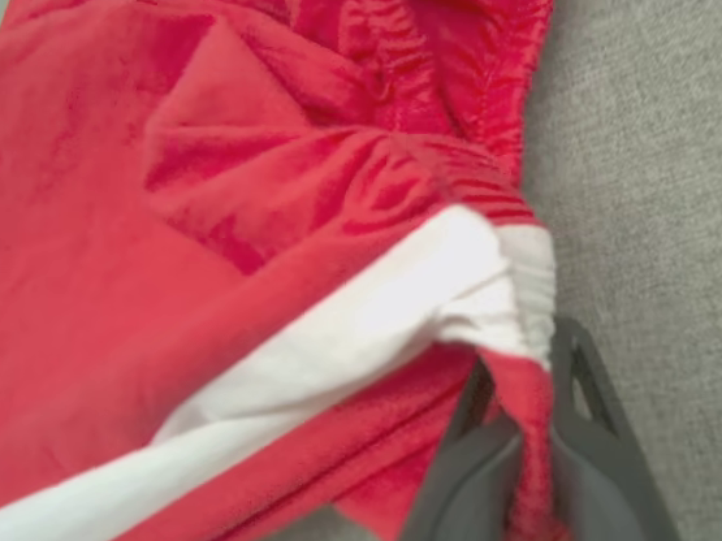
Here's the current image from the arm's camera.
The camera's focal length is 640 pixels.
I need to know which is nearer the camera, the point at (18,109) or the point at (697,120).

The point at (697,120).

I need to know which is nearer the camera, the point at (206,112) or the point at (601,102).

The point at (601,102).

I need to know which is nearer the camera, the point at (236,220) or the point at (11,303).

The point at (236,220).

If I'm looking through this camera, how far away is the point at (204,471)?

The point at (204,471) sits about 13.1 cm away.

